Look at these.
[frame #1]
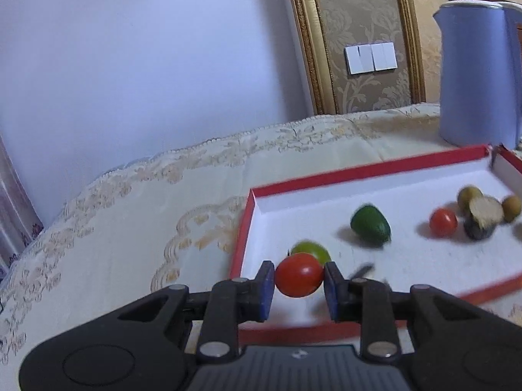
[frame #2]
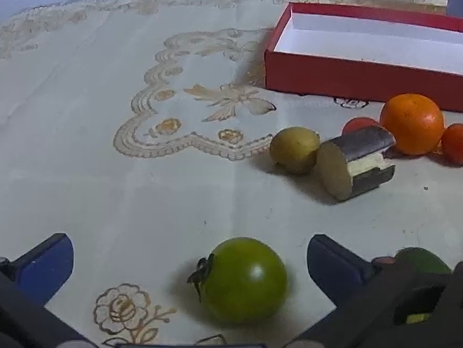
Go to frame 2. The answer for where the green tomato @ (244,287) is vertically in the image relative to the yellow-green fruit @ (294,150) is down.
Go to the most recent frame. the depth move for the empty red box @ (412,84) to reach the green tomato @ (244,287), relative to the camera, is closer
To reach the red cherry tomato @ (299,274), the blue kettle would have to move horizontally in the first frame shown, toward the left.
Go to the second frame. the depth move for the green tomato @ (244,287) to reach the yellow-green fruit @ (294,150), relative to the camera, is farther
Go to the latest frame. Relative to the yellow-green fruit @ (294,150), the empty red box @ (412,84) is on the right in the image.
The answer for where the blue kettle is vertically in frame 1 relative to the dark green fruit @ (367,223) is up.
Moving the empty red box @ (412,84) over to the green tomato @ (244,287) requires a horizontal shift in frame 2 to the left.
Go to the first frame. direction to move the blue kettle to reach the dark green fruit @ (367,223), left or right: left
